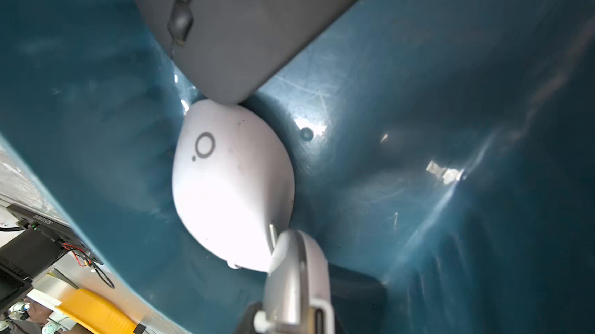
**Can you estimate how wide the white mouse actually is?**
0.059 metres

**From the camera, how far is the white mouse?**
0.098 metres

